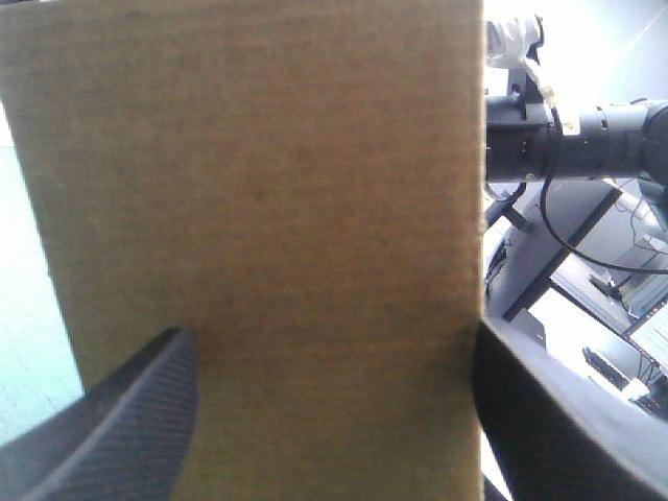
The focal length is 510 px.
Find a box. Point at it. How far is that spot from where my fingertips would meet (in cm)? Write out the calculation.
Where the fingertips would meet: at (336, 360), depth ≈ 12.0 cm
Box: at (262, 209), depth ≈ 10.9 cm
Forward = object depth − fingertip depth = 10.9 − 12.0 = -1.1 cm
Right of the fingertips ≈ -1.6 cm
Down from the fingertips ≈ -3.5 cm
Straight-line distance = √(forward² + right² + down²) = √((-1.1)² + (-1.6)² + (-3.5)²) = 4.0 cm
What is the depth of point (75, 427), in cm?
7.7
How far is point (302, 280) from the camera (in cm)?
11.3
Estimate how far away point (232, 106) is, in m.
0.103
